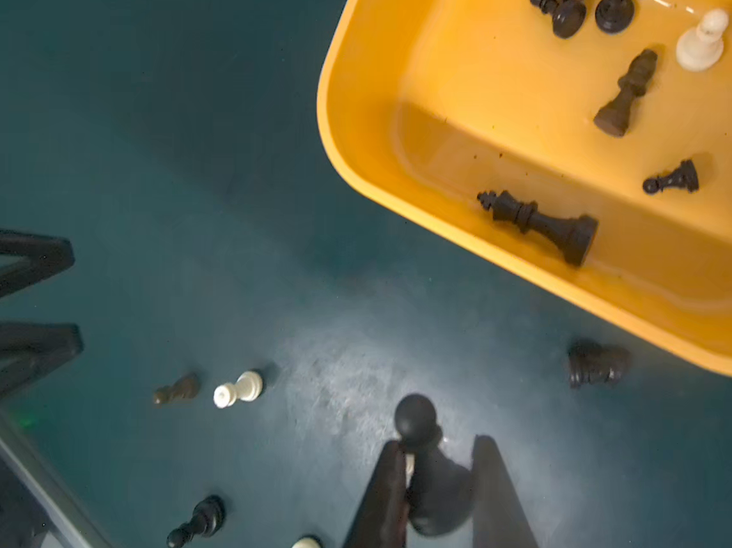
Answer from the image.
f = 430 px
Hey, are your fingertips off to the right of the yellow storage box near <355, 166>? yes
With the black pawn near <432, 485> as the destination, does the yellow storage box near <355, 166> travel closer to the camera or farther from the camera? closer
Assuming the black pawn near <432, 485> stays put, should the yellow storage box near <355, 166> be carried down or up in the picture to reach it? down
